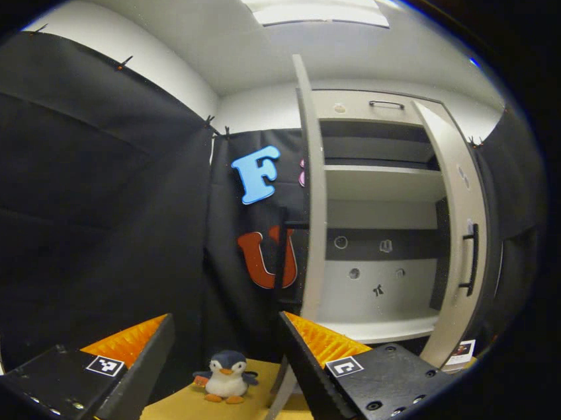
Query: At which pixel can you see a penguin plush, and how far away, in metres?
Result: column 225, row 377, 0.377m
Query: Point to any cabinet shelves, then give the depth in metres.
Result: column 374, row 325, 0.492m
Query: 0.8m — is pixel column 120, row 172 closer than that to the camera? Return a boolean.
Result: true
